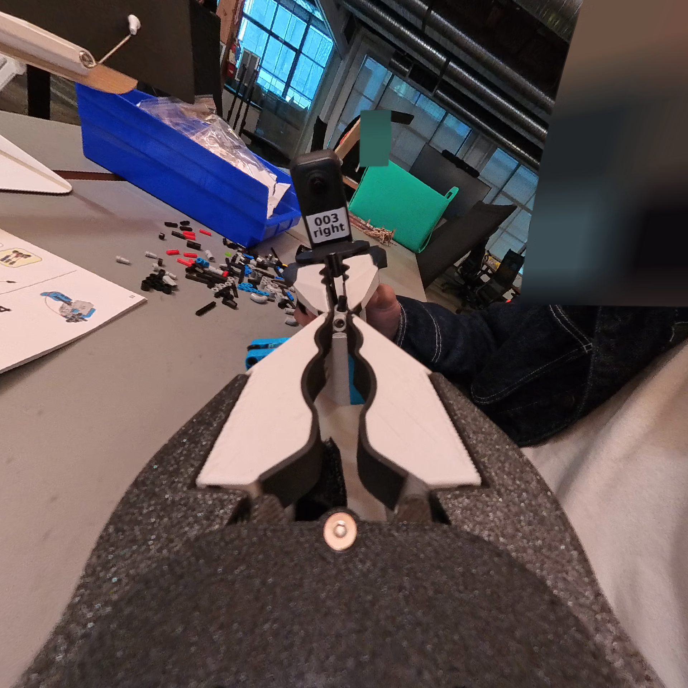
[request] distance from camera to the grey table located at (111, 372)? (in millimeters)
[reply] ~198 mm
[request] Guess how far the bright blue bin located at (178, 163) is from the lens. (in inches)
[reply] ~15.9 in
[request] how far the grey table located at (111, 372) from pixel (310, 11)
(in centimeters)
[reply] ~740.0 cm
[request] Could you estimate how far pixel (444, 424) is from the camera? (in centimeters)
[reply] ~7.7 cm
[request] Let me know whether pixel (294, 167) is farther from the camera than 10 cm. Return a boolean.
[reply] true
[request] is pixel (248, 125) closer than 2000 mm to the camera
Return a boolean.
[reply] false
